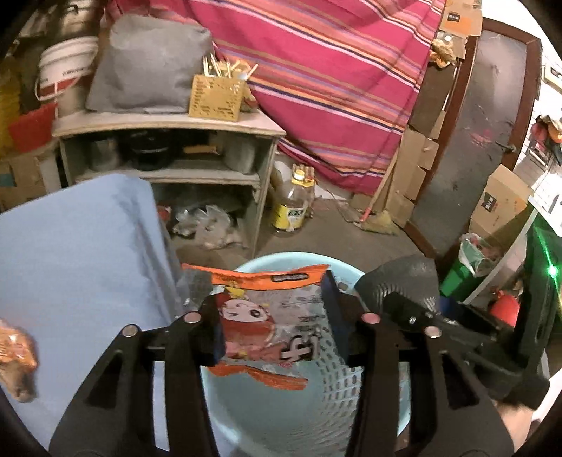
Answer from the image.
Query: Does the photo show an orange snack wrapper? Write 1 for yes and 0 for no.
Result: 1
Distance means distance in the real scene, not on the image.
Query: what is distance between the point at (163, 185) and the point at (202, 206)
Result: about 193mm
